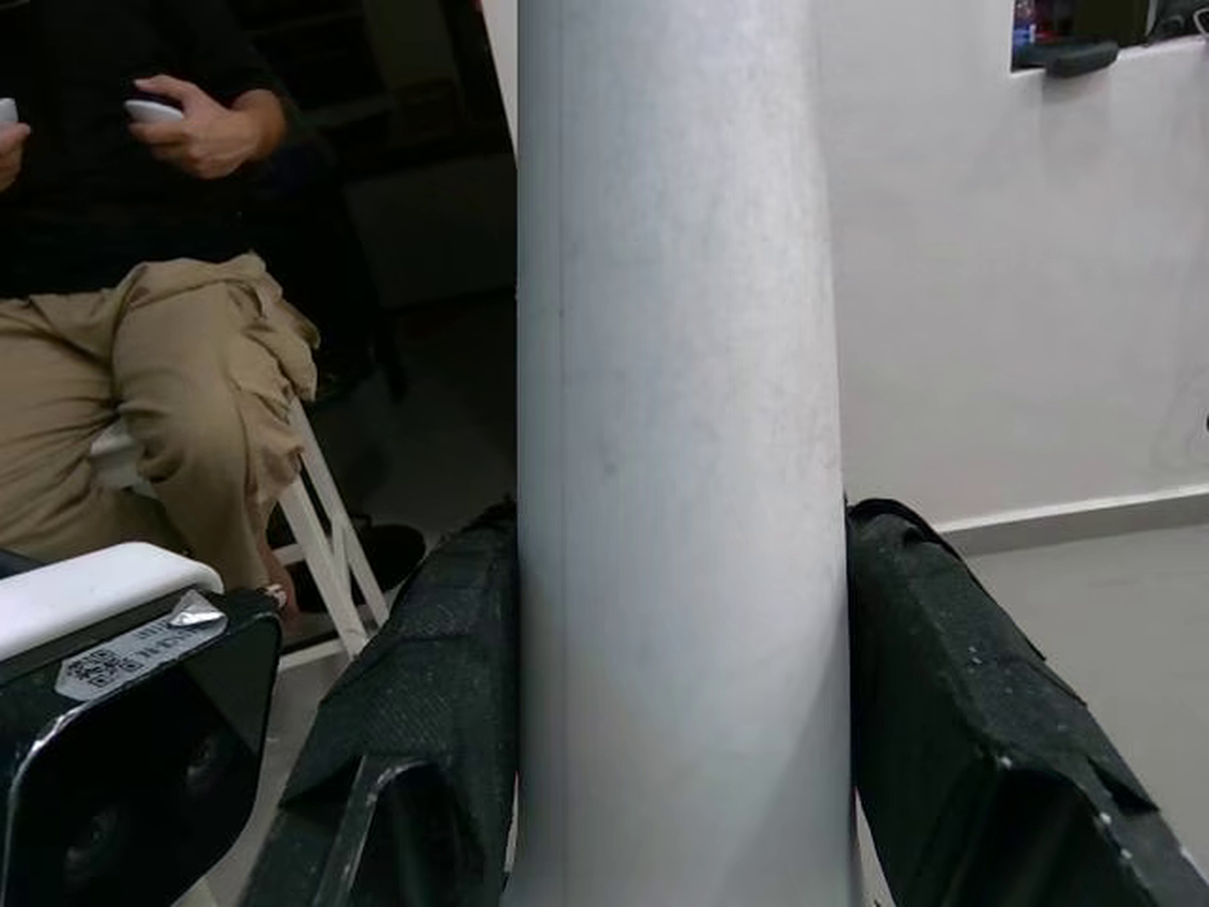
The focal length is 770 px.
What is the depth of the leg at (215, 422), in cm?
88.6
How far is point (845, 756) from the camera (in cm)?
7.9
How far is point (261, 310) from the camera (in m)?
1.04
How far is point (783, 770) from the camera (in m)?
0.07
